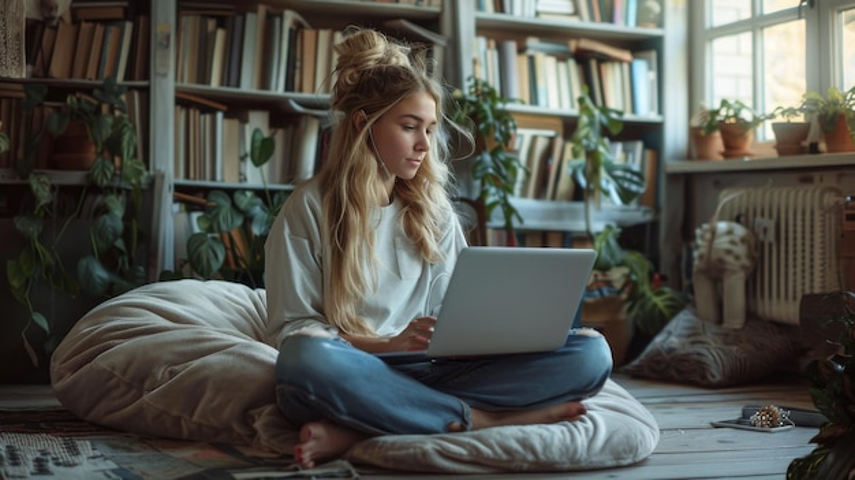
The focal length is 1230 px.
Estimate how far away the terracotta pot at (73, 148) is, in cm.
426.2
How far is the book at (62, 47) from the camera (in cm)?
434.4
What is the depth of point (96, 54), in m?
4.367
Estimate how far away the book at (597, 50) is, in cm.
494.9
